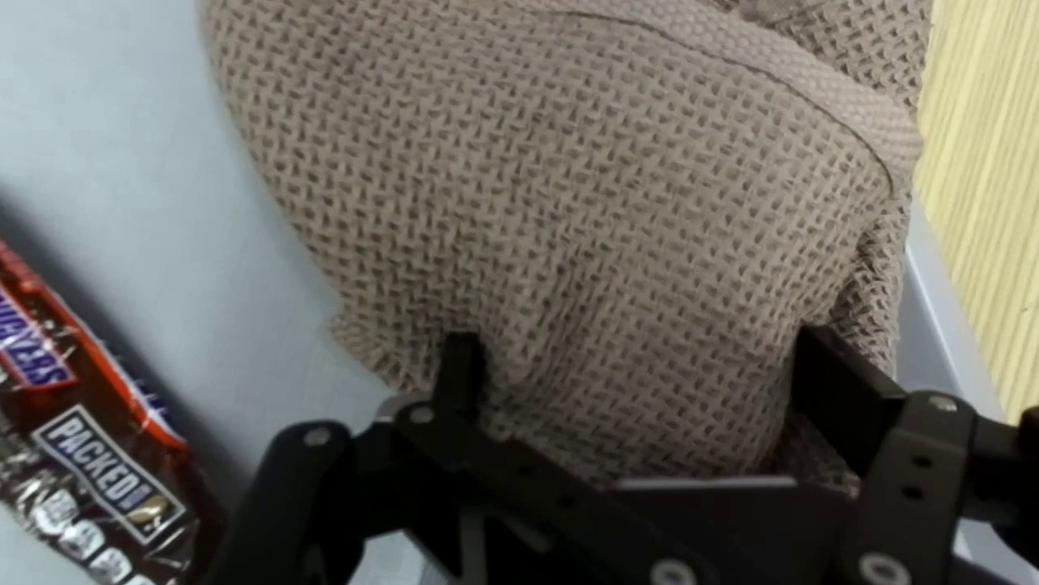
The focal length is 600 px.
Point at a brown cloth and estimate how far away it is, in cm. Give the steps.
Position in the image: (568, 203)
Edge pixels: (306, 246), (903, 246)
Size in pixels = 903 − 306 = 597 px
Actual size ≈ 15.2 cm
Depth = focal length × actual size ÷ size in pixels = 600 × 15.2 ÷ 597 = 15.3 cm
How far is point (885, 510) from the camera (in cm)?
8.2
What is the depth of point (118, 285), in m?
0.152
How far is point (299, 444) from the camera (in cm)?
10.6
